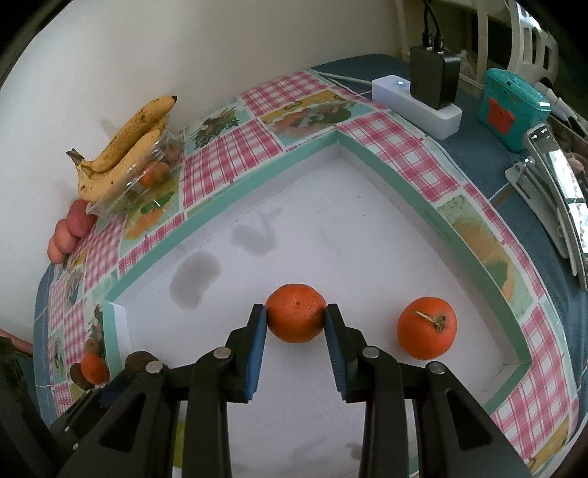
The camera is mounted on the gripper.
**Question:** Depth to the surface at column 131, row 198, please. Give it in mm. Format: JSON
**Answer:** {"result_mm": 285}

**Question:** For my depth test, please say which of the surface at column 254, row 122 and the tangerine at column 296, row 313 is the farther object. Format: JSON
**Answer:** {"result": "surface at column 254, row 122"}

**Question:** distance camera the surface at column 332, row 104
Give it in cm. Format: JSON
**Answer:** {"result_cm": 24.6}

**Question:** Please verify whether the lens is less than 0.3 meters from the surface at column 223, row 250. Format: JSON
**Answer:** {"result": true}

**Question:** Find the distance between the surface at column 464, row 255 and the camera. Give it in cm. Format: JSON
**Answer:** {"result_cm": 11.1}

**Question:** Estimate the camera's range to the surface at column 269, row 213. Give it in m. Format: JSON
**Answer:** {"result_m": 0.190}

